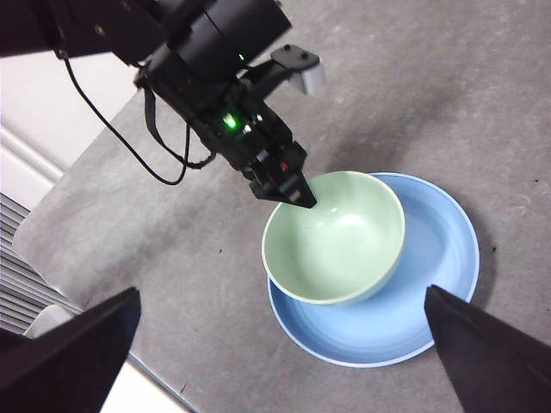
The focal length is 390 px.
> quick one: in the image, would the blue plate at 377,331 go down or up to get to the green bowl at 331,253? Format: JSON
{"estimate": "up"}
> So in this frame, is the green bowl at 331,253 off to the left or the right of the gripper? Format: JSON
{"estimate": "right"}
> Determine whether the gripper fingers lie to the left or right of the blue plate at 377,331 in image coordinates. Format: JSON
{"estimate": "left"}
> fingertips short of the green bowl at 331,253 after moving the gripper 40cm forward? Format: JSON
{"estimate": false}
